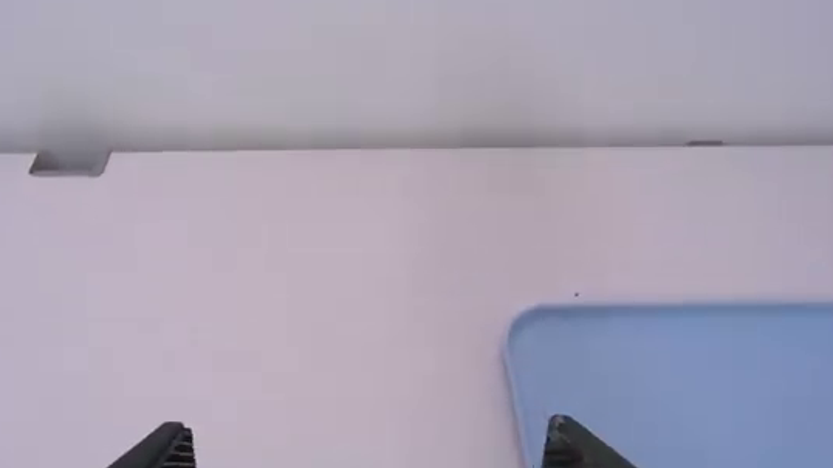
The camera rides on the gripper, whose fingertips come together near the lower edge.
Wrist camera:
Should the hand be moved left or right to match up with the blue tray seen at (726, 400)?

right

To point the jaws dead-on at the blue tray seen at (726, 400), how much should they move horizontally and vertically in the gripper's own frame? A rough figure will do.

The gripper should go 229 mm to the right and 190 mm down.

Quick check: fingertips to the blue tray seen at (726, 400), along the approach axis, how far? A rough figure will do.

Estimated 226 mm.

